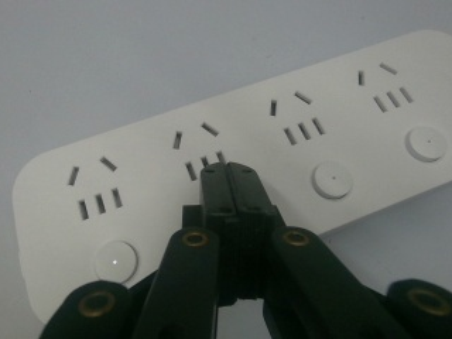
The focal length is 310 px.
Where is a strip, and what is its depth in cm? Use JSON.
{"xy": [140, 191], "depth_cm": 11.4}
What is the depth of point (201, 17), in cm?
18.6
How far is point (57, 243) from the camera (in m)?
0.107
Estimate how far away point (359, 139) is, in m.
0.121
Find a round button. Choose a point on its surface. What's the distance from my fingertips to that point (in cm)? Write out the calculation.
Where the fingertips would meet: at (215, 187), depth ≈ 11.2 cm
Round button: at (117, 259), depth ≈ 10.5 cm
Ahead = object depth − fingertip depth = 10.5 − 11.2 = -0.7 cm
Right of the fingertips ≈ -3.4 cm
Down from the fingertips ≈ 2.4 cm
Straight-line distance = √(ahead² + right² + down²) = √((-0.7)² + (-3.4)² + 2.4²) = 4.2 cm
